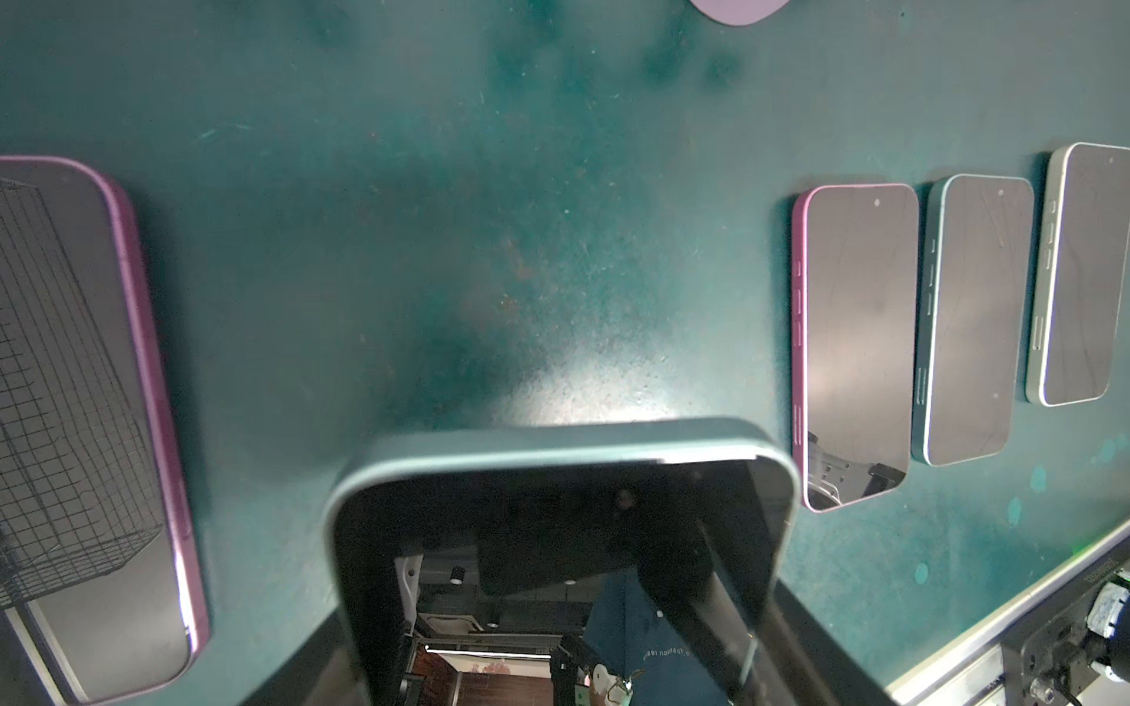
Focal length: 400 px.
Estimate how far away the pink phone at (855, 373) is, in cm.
19.2
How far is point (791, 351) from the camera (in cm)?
19.6
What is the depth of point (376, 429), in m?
0.142
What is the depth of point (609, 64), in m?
0.158
